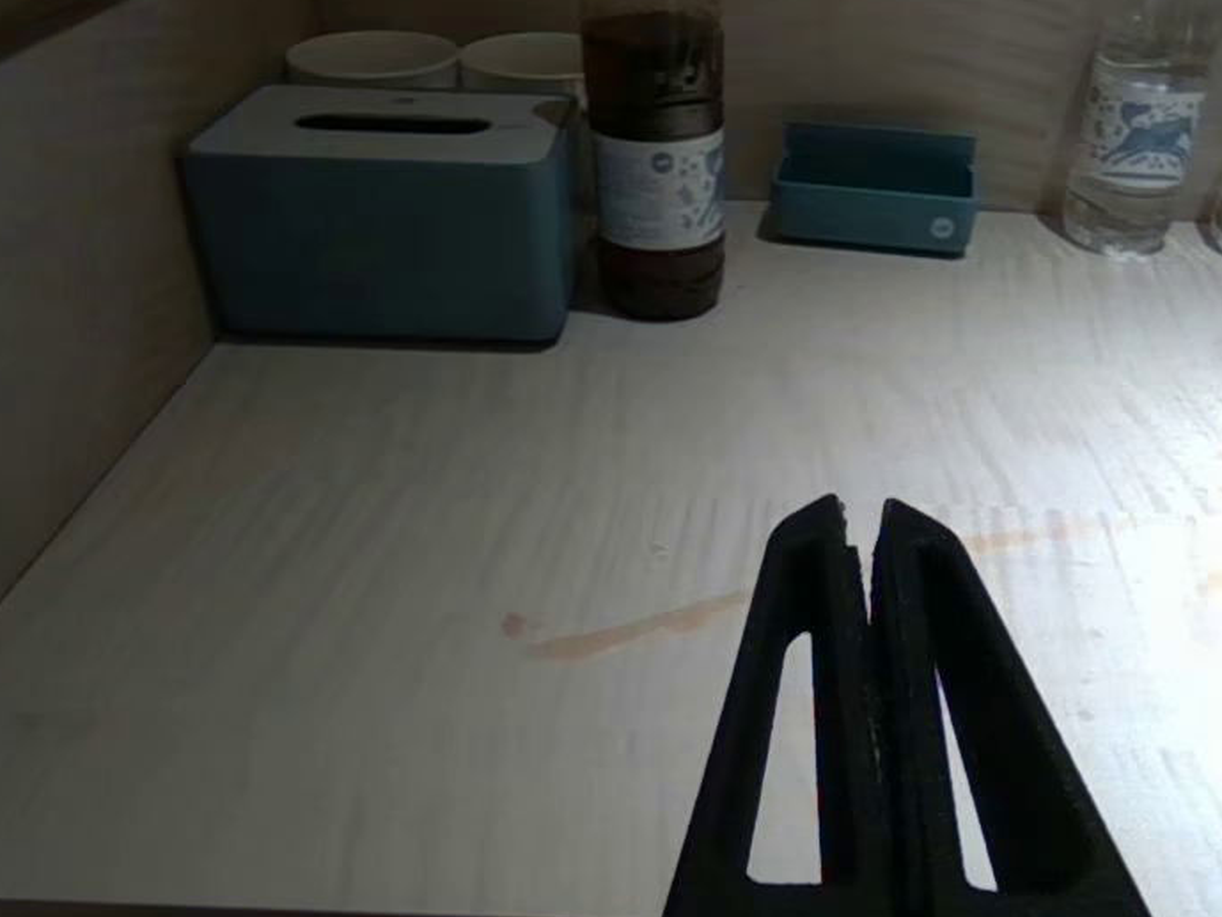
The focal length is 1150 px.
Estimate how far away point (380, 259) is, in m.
0.496
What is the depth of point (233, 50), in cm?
52.3
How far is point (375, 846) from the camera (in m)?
0.308
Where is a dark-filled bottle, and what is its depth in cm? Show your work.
Position in the image: (678, 265)
Edge pixels: (589, 125), (722, 125)
Apparent size = 722 - 589 = 133 px
Actual size ≈ 5.9 cm
Depth = focal length * actual size / apparent size = 1150 * 5.9 / 133 = 51.0 cm
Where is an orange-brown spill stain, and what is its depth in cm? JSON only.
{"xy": [577, 646], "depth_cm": 37.4}
